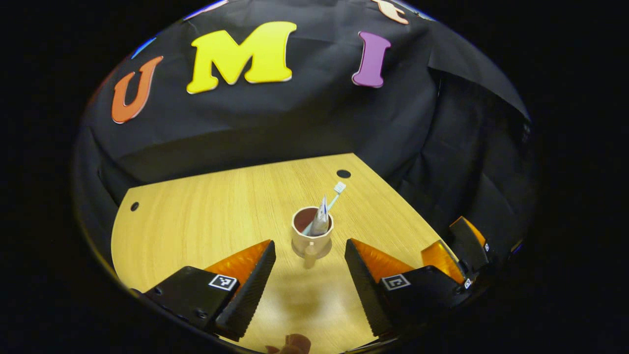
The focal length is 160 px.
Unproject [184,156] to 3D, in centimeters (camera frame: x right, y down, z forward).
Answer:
(-34.6, -7.5, 31.7)

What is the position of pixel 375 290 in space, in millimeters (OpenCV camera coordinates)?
(36, 70, 62)

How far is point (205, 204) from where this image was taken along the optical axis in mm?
339

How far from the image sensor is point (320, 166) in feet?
1.64

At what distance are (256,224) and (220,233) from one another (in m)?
0.09

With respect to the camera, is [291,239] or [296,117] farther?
[296,117]

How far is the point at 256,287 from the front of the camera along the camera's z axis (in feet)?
0.25

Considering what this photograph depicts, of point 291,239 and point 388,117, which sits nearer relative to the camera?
point 291,239

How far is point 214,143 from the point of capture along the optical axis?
1.102 feet

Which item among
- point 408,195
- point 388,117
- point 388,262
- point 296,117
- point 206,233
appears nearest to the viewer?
point 388,262

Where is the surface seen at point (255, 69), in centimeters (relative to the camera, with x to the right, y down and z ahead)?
(-12.9, -28.7, 25.5)

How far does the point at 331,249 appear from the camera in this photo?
0.28 meters

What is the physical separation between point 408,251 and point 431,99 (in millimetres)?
691

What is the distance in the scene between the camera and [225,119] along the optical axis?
312 mm

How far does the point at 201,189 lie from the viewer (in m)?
0.38

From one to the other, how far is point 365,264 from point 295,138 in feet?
1.28

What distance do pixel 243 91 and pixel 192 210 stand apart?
1.172 ft

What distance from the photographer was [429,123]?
0.53 meters

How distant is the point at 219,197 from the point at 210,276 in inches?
13.96

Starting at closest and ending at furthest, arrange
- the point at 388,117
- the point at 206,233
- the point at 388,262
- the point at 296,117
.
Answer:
the point at 388,262 < the point at 206,233 < the point at 296,117 < the point at 388,117

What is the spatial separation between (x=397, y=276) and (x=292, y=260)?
0.24 metres

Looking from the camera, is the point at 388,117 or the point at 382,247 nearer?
the point at 382,247

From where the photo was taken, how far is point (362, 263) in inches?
3.71
